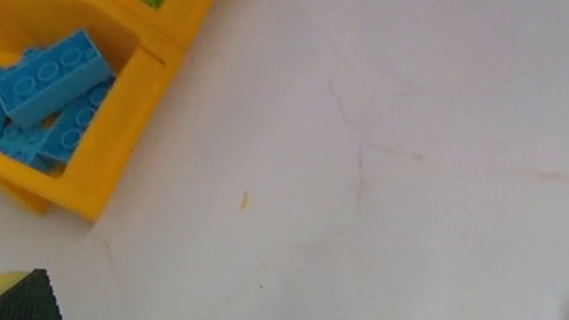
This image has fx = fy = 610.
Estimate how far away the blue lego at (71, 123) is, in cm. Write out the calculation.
Real span ≈ 4.9 cm
Endpoints: (51, 158), (92, 88)
Span in the image = √((92 − 51)² + (158 − 88)²) = 81 px
Depth = focal length × real span ÷ span in the image = 610 × 4.9 ÷ 81 = 36.9 cm
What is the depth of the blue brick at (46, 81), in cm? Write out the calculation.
Real span ≈ 6.4 cm
Endpoints: (4, 109), (97, 49)
Span in the image = √((97 − 4)² + (109 − 49)²) = 111 px
Depth = focal length × real span ÷ span in the image = 610 × 6.4 ÷ 111 = 35.2 cm
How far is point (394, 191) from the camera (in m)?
0.35
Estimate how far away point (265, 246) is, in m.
0.34
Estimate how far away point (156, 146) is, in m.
0.39
